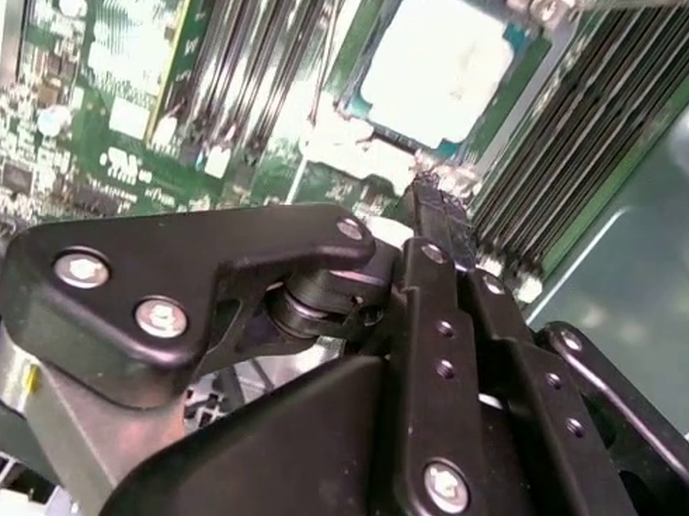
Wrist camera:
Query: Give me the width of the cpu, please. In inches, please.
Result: approx. 1.7 in
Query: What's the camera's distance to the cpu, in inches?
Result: approx. 7.5 in
